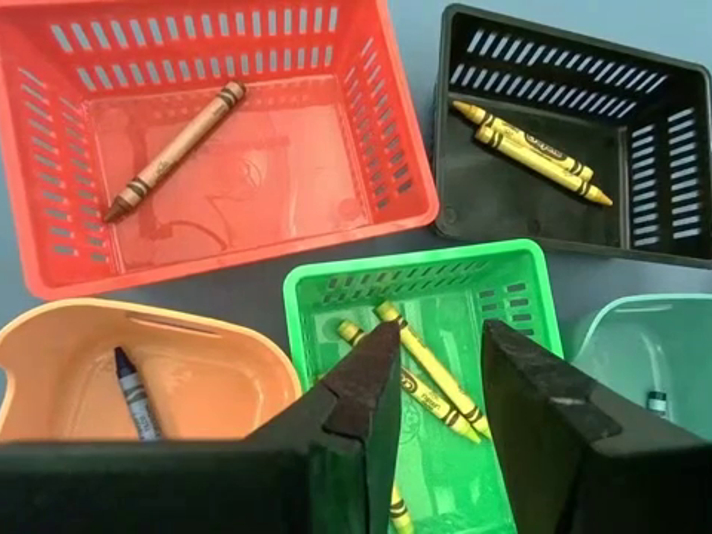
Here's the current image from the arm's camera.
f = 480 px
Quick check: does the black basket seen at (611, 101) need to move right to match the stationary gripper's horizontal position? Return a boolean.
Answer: False
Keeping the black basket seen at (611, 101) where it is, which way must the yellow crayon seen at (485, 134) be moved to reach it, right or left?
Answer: Right
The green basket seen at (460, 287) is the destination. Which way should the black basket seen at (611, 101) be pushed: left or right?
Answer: Left
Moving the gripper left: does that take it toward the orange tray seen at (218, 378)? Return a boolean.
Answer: True
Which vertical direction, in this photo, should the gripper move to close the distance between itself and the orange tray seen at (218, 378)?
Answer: Down
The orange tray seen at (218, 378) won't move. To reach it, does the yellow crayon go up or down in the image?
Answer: Down
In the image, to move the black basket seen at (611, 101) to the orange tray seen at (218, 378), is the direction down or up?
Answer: Down
